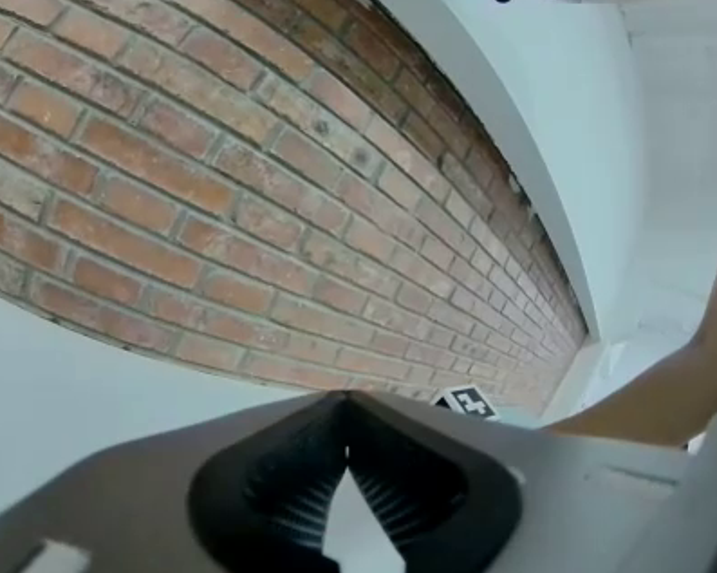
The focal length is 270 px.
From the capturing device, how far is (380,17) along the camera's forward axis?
33.7 cm

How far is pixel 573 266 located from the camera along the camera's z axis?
2.878 feet

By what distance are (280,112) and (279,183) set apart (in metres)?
0.104

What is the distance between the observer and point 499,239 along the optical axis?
27.94 inches

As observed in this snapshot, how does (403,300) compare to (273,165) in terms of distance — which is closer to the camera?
(273,165)

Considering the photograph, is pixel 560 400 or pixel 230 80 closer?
pixel 230 80

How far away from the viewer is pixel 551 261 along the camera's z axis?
3.146ft

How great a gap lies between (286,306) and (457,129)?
0.496 m

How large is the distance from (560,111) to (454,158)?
283mm

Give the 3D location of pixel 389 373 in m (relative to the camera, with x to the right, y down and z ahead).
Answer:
(0.076, 0.214, 0.659)

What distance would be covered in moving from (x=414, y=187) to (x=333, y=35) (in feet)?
0.996

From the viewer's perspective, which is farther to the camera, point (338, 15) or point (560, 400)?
point (560, 400)

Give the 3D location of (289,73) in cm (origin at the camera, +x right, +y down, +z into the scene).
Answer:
(-9.8, -30.7, 31.8)

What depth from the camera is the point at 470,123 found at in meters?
0.512

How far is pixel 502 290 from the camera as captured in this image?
2.671ft

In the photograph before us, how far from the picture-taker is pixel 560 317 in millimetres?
1264

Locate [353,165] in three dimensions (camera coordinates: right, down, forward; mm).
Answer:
(-8, -200, 423)

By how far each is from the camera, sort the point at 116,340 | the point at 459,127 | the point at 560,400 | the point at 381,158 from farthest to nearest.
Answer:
the point at 560,400, the point at 459,127, the point at 381,158, the point at 116,340

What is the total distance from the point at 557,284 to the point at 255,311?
4.068 feet

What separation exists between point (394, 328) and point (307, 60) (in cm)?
53.8

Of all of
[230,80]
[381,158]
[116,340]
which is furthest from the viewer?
[381,158]

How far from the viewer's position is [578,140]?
21.26 inches

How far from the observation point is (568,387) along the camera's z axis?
186.7cm
